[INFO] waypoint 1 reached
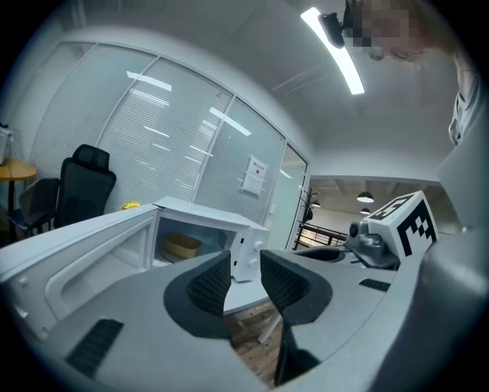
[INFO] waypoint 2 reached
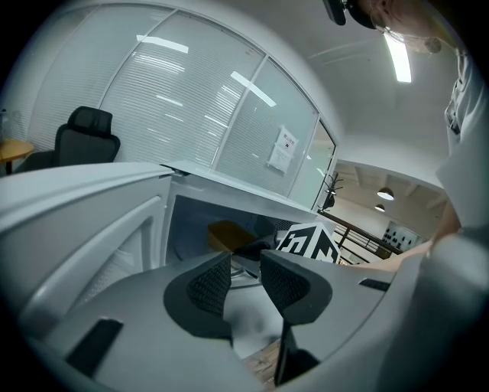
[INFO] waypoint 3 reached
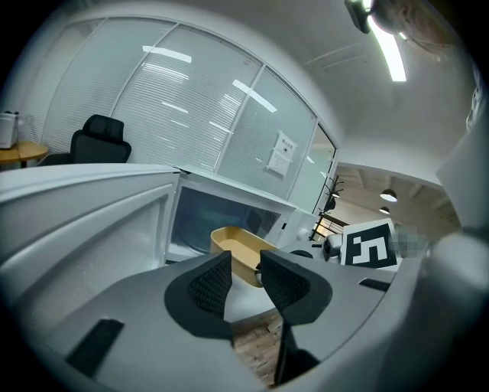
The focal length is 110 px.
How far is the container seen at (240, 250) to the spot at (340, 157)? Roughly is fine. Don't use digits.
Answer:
two hundred seventy-seven centimetres
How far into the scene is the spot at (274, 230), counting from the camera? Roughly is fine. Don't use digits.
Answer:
thirty-five centimetres
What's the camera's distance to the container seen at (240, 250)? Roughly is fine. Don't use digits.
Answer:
twenty-nine centimetres
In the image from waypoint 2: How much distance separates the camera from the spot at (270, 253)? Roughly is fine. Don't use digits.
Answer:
nine centimetres
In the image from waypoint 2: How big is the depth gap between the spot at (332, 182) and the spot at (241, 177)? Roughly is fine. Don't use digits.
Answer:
eighty-five centimetres
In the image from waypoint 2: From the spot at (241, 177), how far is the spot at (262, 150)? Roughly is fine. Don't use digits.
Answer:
thirty-five centimetres
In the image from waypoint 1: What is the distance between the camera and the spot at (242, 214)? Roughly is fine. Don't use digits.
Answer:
one hundred fifty centimetres
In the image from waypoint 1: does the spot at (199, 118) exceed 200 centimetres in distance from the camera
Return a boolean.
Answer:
false
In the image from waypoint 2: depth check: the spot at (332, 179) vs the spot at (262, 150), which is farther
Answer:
the spot at (332, 179)
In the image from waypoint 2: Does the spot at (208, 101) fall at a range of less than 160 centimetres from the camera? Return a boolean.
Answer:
true
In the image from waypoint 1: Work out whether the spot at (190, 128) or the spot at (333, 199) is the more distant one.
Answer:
the spot at (333, 199)
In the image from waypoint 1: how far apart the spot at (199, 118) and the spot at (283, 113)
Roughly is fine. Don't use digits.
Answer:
one hundred fifty-four centimetres
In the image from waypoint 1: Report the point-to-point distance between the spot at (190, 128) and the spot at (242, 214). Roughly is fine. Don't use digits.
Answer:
one hundred eighteen centimetres
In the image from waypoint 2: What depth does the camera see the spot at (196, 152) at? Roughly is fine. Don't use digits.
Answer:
eighty-five centimetres
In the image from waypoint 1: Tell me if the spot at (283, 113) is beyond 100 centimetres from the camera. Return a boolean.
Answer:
true
